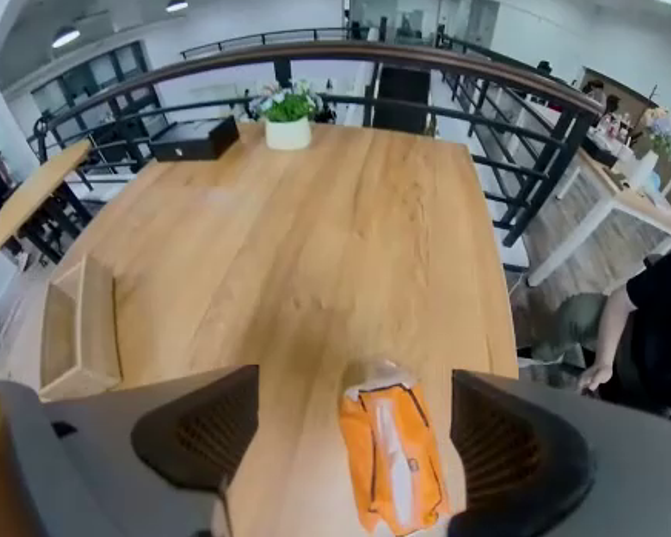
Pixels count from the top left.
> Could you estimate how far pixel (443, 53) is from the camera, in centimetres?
58.3 centimetres
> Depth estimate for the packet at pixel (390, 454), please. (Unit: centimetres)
17.0 centimetres
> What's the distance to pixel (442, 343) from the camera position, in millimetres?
298 millimetres
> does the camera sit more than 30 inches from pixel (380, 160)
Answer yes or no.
No
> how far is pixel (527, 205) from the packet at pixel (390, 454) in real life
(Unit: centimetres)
135.2 centimetres
